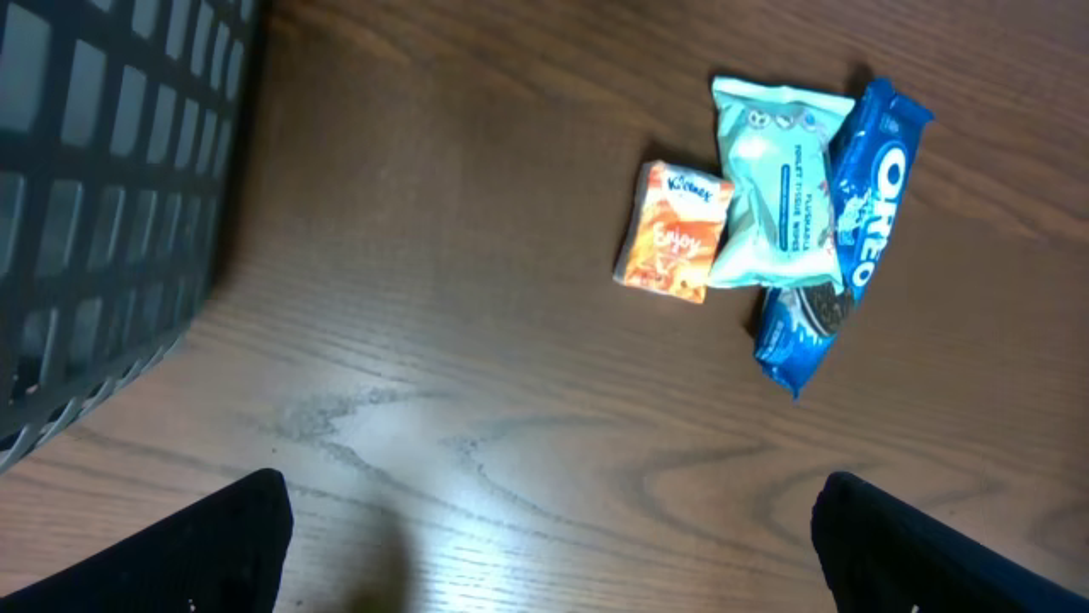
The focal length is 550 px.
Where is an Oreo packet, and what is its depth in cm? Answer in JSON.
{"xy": [875, 147], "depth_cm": 32.4}
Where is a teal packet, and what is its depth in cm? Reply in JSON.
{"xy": [780, 121], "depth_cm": 31.0}
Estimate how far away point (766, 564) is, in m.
0.385
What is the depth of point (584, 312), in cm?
34.2
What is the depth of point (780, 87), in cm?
32.5
